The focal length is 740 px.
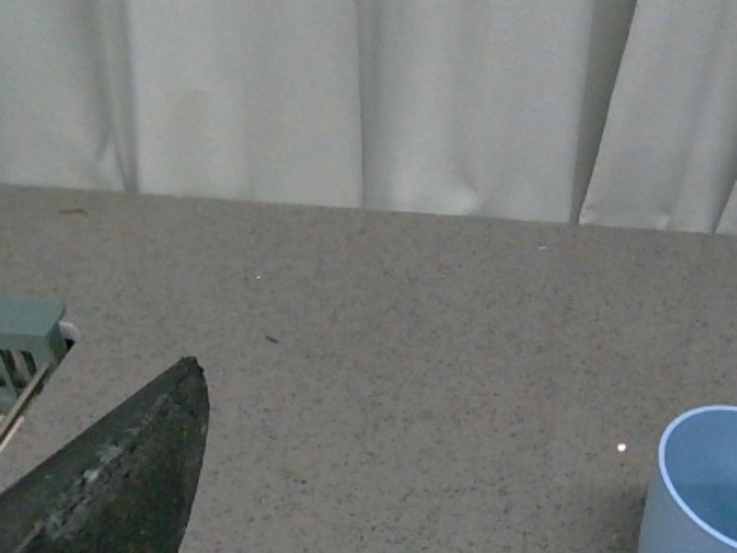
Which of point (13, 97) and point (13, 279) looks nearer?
point (13, 279)

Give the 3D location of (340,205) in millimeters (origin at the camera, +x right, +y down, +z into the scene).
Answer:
(-24, -64, 669)

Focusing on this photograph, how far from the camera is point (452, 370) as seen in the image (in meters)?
0.50

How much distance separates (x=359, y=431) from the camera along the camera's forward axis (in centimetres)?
45.3

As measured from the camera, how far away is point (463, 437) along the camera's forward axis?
448mm

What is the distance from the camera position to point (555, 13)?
1.793ft

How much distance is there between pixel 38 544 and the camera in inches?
2.73

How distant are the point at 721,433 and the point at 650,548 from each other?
0.06 metres

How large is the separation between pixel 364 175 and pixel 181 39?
0.19 metres

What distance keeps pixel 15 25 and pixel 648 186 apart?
0.54 m

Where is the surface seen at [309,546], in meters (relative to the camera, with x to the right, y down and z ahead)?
(-0.030, 0.139, 0.390)

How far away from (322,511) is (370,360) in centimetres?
12.2

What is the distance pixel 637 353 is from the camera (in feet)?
1.67

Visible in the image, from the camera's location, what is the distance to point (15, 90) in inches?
25.29

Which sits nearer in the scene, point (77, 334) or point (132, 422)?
point (132, 422)

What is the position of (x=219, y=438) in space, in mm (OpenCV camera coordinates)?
(-86, 95, 450)

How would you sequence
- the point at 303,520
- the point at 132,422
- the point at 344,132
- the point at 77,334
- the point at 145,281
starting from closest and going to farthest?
the point at 132,422 → the point at 303,520 → the point at 77,334 → the point at 145,281 → the point at 344,132

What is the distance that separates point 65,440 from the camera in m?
0.46

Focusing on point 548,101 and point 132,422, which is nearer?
point 132,422

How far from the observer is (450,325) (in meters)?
0.53

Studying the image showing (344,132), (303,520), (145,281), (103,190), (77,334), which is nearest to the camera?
(303,520)

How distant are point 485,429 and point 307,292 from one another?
182 millimetres

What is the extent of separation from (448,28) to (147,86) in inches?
10.00
